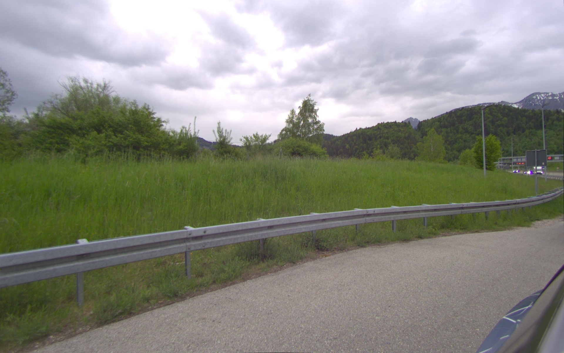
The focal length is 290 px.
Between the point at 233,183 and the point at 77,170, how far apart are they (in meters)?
4.03

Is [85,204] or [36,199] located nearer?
[36,199]

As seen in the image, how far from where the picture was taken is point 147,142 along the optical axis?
1269 centimetres

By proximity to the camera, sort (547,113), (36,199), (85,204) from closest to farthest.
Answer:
(36,199)
(85,204)
(547,113)

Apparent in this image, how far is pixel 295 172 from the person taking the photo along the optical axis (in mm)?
11015

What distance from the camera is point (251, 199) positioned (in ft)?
28.2

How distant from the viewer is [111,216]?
5.68 metres

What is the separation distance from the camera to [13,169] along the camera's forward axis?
670 cm

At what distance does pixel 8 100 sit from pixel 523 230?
64.0 feet

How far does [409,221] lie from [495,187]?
1189cm

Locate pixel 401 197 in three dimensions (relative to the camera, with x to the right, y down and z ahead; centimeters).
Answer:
(461, 87, 1092)

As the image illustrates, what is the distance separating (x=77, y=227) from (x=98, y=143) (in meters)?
6.98

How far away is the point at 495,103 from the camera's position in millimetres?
23845

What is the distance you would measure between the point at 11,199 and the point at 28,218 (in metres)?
0.53

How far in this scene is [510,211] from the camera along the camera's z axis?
423 inches

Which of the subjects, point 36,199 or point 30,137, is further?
point 30,137

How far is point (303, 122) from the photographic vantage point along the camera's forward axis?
4406 centimetres

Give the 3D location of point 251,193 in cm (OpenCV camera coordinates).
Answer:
(-77, 56, 841)

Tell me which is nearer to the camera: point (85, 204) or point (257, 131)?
point (85, 204)

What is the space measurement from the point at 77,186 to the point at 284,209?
5055 millimetres

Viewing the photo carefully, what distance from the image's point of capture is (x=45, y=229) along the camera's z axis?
4.70m

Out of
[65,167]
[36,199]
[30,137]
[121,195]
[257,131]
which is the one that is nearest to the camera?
[36,199]

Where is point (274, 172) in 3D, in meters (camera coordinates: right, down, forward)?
(-0.12, -0.01, 10.15)
